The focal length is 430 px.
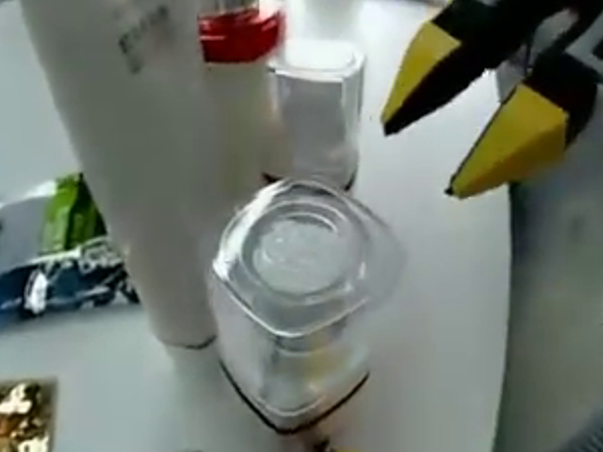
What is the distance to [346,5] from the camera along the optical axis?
550 mm

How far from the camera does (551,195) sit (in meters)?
0.241

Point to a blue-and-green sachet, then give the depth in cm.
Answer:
(35,260), 20.8 cm

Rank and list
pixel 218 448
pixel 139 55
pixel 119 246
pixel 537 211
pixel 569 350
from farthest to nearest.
pixel 537 211, pixel 569 350, pixel 218 448, pixel 119 246, pixel 139 55

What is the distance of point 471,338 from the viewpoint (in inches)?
7.45

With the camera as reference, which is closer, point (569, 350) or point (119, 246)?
point (119, 246)

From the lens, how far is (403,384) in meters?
0.172

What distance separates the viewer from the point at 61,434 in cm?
14.4

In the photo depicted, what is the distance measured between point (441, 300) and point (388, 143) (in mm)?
132

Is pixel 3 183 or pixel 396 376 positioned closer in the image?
pixel 396 376

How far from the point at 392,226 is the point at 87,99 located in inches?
7.60

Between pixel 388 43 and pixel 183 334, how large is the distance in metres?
0.415

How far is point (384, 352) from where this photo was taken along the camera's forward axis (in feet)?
0.601

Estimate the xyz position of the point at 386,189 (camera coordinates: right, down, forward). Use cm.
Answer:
(5.3, -2.3, 26.1)

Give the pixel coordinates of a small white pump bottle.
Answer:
[316,113]

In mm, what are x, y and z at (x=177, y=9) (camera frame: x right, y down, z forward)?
(-27, -52, 88)

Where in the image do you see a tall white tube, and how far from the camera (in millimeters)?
(115,79), 71 millimeters

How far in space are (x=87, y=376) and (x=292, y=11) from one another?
1.668 feet

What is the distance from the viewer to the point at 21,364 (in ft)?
0.540

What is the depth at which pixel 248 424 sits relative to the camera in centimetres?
15.7

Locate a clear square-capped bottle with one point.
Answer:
(300, 306)
